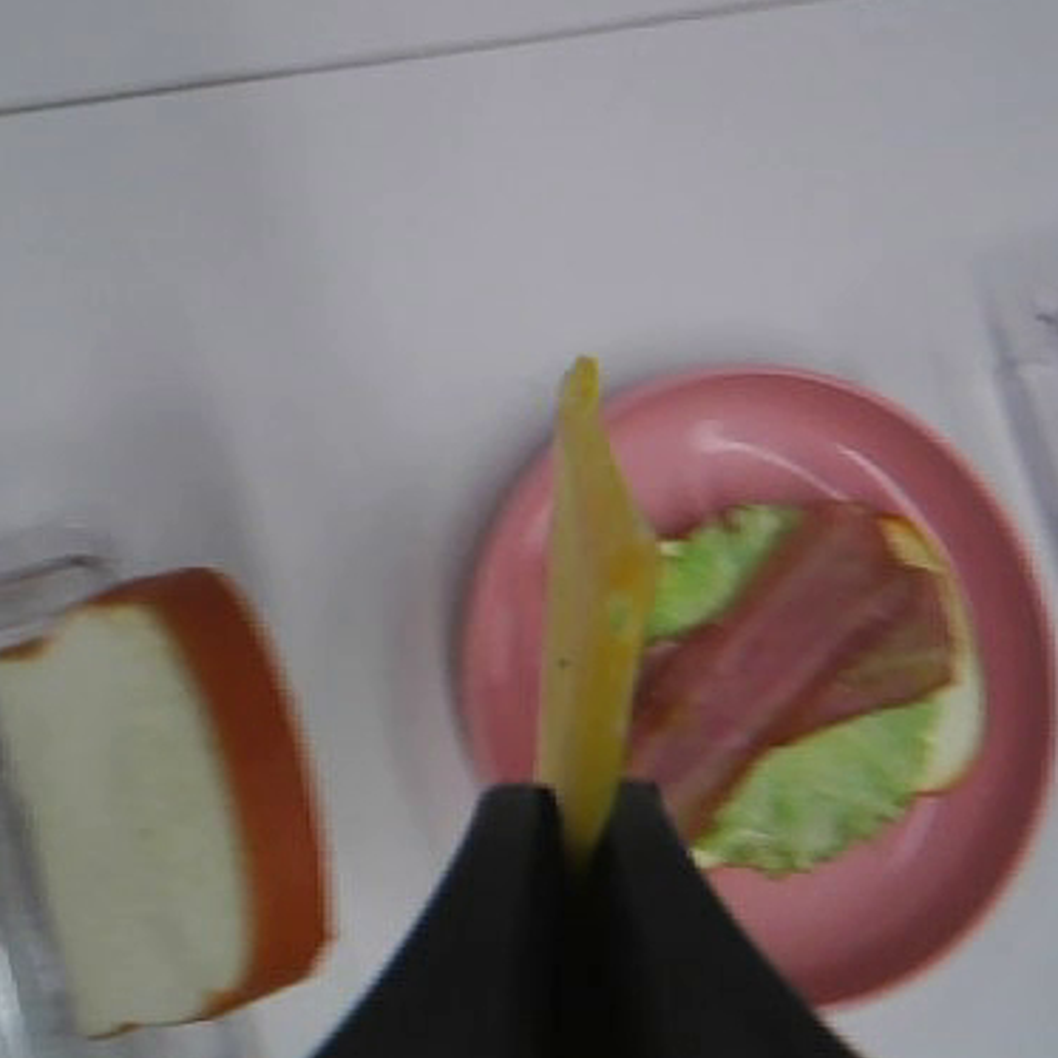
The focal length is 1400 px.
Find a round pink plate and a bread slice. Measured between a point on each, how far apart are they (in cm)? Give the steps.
Round pink plate: pixel (713, 438), depth ≈ 47.7 cm
Bread slice: pixel (146, 719), depth ≈ 30.5 cm
Gap across the image ≈ 15.9 cm
Depth gap = 47.7 - 30.5 = 17.2 cm
Total distance = sqrt(gap across the image^2 + depth gap^2) = sqrt(15.9^2 + 17.2^2) = 23.4 cm
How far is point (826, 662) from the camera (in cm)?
44.5
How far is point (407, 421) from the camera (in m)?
0.46
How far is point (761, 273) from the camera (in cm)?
50.8
